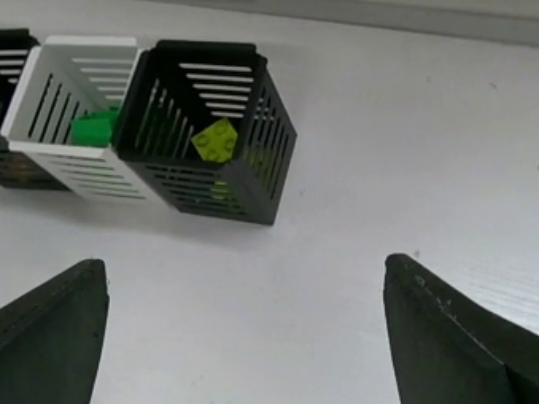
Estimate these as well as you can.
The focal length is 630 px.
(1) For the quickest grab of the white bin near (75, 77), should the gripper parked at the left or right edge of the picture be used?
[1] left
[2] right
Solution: [1] left
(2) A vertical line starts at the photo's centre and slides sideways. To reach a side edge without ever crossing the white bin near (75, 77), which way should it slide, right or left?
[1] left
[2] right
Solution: [2] right
